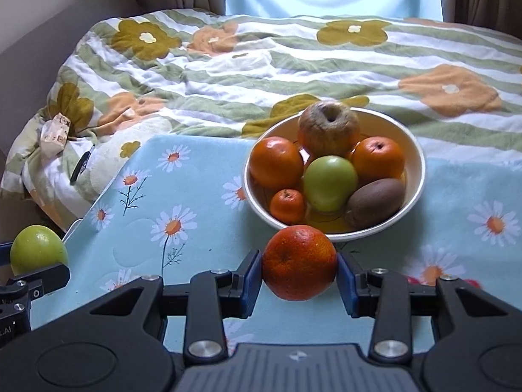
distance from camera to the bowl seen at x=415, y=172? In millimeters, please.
320 mm
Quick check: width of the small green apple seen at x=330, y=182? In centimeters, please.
5.0 cm
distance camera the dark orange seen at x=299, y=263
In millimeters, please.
124 mm
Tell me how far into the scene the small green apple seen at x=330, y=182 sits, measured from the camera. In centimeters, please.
29.6 cm
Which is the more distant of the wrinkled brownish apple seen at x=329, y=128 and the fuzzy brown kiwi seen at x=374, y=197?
the wrinkled brownish apple
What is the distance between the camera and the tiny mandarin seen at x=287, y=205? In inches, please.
11.9 in
